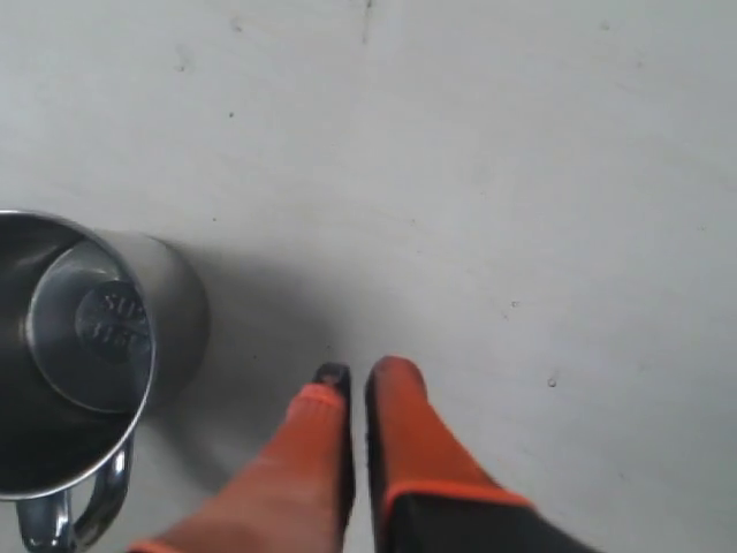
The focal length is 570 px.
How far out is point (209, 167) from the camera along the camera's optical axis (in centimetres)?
24.6

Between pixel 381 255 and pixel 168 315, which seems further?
pixel 381 255

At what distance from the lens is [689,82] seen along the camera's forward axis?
0.250m

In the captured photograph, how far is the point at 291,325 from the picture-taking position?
0.246 metres

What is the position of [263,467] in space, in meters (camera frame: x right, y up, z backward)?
(-0.014, -0.029, -0.077)

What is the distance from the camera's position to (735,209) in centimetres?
24.9

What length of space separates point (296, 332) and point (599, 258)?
13.5 cm

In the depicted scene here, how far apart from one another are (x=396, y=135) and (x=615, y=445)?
0.164 metres

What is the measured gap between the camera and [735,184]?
9.80 inches

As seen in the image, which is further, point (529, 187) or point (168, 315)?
point (529, 187)

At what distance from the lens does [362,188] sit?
0.811 feet

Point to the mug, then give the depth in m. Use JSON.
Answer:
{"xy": [86, 345], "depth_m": 0.240}

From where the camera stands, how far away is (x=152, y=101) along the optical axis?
24.6cm

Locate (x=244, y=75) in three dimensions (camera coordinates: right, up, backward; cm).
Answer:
(-5.3, 7.6, -24.7)

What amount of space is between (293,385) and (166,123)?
125 mm

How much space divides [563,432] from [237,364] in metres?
0.143

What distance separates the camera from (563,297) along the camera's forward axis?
0.812ft
